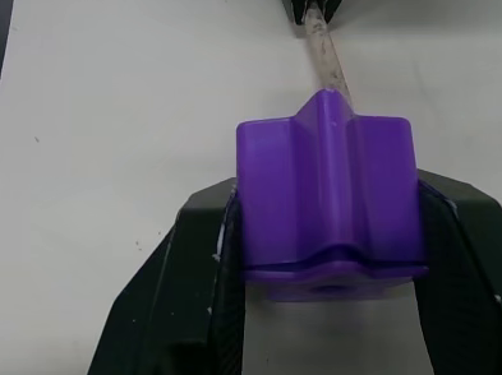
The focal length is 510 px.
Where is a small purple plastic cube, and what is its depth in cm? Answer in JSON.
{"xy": [330, 195], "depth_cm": 7.6}
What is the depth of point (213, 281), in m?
0.064
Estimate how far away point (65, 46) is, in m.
0.125
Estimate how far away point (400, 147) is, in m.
0.087
